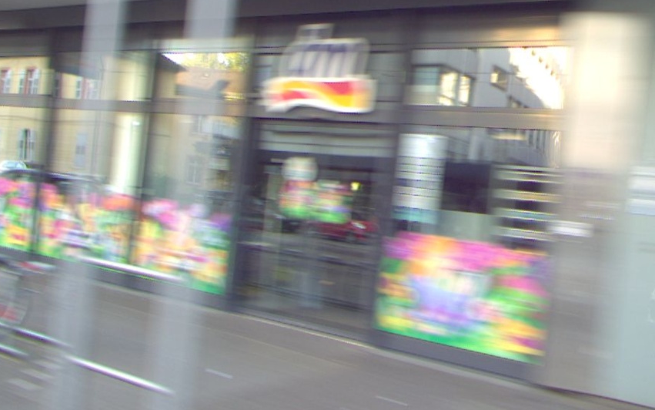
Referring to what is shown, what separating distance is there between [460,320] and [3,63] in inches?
384

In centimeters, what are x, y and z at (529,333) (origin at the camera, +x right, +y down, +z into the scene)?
(173, 106, 632)

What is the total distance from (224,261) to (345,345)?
6.39 feet

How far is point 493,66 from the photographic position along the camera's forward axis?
7.93 meters

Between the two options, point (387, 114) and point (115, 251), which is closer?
point (387, 114)

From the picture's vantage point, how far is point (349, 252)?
55.7ft

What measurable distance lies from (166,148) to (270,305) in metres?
2.41

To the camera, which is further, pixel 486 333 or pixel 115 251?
pixel 115 251

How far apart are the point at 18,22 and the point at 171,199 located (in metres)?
3.53

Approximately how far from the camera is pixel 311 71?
26.4 feet

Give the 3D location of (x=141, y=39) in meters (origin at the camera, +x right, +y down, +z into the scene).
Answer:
(-2.24, -1.96, 10.03)

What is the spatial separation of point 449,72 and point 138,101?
4199mm

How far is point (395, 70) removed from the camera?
891 centimetres

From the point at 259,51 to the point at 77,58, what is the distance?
15.9ft

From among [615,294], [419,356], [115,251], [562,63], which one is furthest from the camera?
[115,251]

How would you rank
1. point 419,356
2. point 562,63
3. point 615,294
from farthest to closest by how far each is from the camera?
point 419,356, point 562,63, point 615,294

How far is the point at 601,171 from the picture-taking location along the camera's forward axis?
595cm

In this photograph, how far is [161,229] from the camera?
969cm

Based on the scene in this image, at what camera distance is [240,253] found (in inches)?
342

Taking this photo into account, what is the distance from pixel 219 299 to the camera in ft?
28.1

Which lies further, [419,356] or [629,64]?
[419,356]

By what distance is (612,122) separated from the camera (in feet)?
19.4

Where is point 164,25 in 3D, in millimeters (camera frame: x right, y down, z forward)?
(-1931, -2093, 9806)
